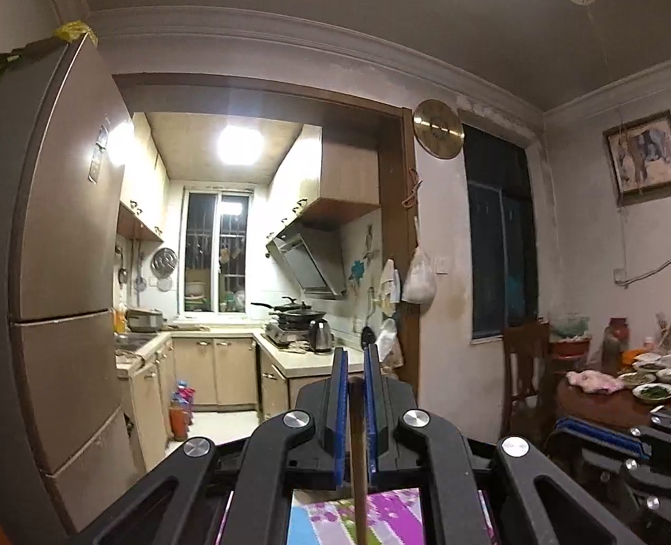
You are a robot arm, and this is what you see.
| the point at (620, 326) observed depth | 1.41 m. |
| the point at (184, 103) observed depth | 1.34 m. |
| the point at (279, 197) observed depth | 2.75 m. |
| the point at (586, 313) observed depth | 1.77 m. |
